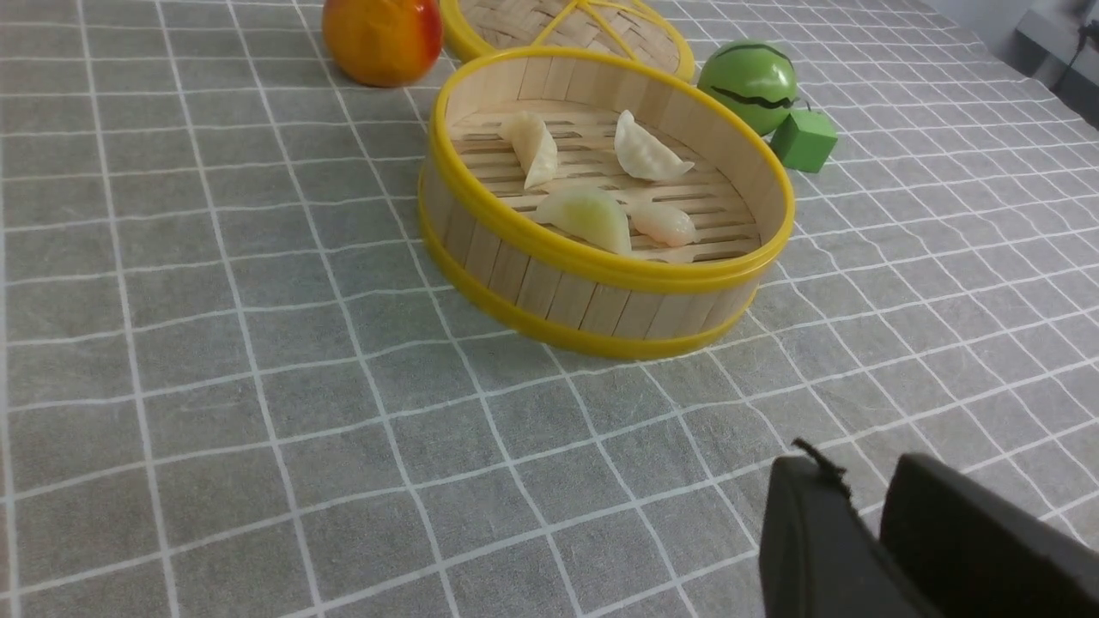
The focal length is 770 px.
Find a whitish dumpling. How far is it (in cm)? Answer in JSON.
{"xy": [650, 161], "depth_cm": 48.8}
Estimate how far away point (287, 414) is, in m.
0.352
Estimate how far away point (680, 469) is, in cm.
40.3
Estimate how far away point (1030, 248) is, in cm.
65.7
